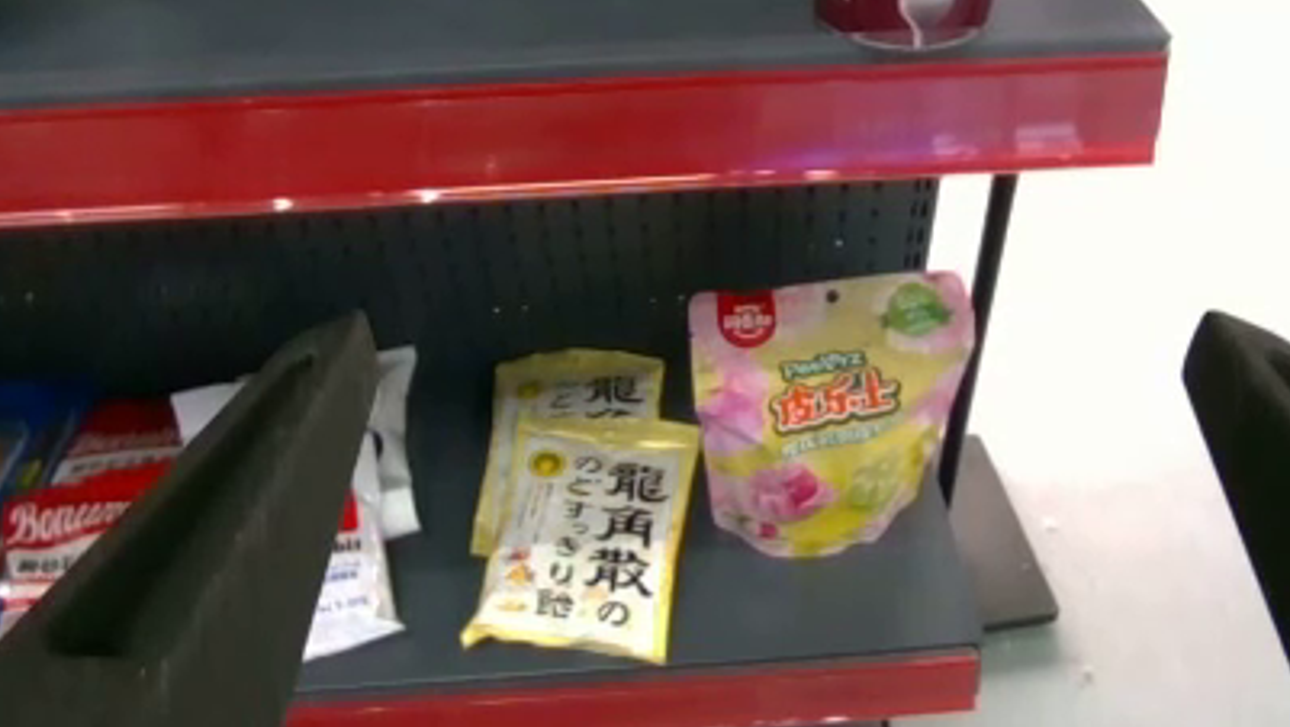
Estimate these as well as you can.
Q1. From this photo, how wide is the yellow packet @ (580, 574)? (in centimetres) Answer in JSON.
A1. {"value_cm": 12.1}

Q2. At what distance from the camera does the yellow packet @ (580, 574) appear? (in centimetres) Answer in JSON.
A2. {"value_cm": 72.2}

